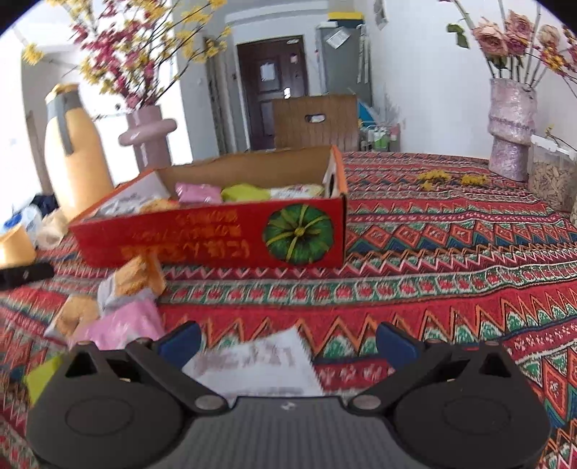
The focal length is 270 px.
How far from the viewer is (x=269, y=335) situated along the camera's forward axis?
18.2 cm

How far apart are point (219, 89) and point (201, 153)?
1.328 meters

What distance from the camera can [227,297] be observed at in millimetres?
220

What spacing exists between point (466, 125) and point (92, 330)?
1.235m

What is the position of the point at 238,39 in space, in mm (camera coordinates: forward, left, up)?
(3262, 843, 3659)

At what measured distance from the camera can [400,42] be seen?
4.121 feet

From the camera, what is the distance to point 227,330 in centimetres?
19.0

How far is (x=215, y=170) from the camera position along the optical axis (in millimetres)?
422

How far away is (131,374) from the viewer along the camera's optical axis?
0.241 feet

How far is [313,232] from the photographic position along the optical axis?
0.712 ft

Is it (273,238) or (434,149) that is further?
(434,149)

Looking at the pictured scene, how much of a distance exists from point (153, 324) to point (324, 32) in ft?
10.566

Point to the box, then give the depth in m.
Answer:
[202, 241], 0.235 m

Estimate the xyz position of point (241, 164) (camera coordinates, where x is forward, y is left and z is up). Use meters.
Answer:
(0.412, 0.078, 0.156)

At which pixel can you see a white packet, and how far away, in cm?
(263, 360), 14.7 cm

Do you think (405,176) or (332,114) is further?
(332,114)

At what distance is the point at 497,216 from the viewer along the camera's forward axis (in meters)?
0.294

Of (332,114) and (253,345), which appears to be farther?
(332,114)
